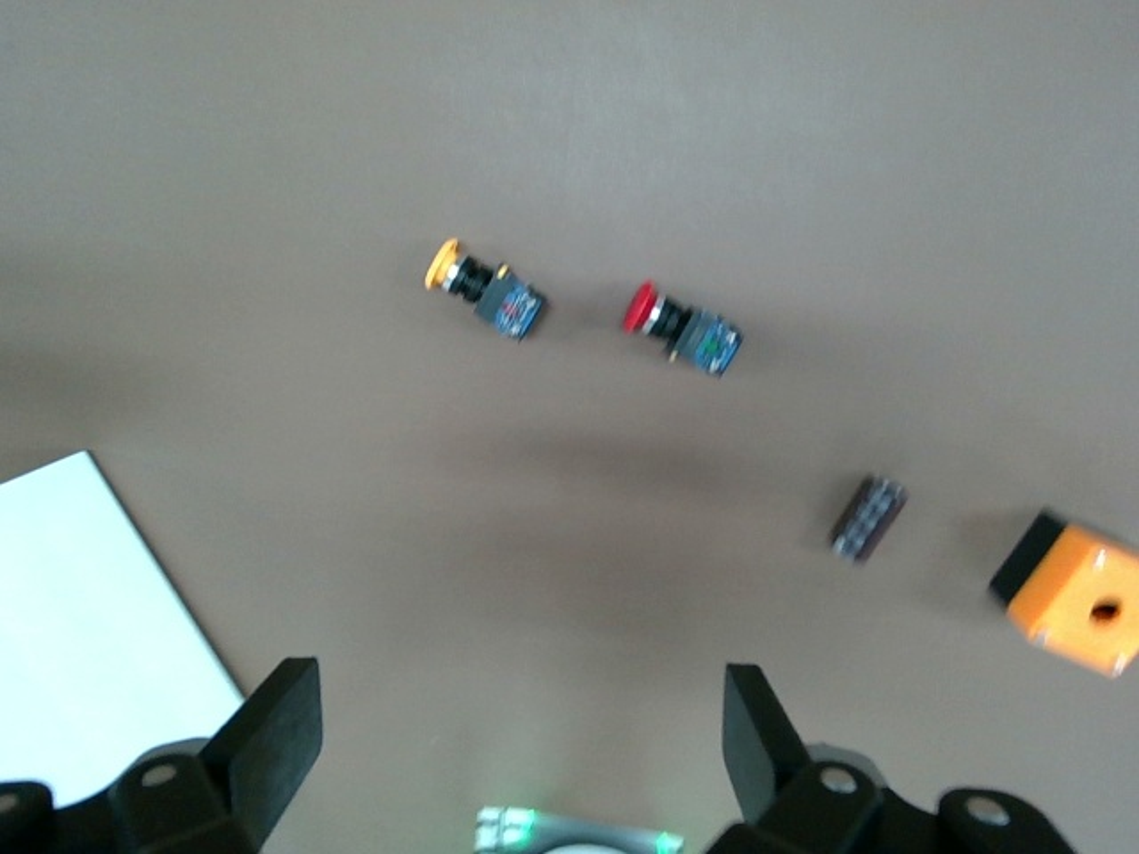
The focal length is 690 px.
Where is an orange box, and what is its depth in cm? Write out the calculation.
Pixel: (1065, 586)
Opposite edges: (1050, 649), (1099, 535)
Size in the image = √((1099 - 1050)² + (649 - 535)²) = 124 px
True size ≈ 8.7 cm
Depth = focal length × true size / size in the image = 690 × 8.7 / 124 = 48.4 cm
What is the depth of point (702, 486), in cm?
53.6
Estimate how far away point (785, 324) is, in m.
0.49
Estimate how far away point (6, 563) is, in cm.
48.8
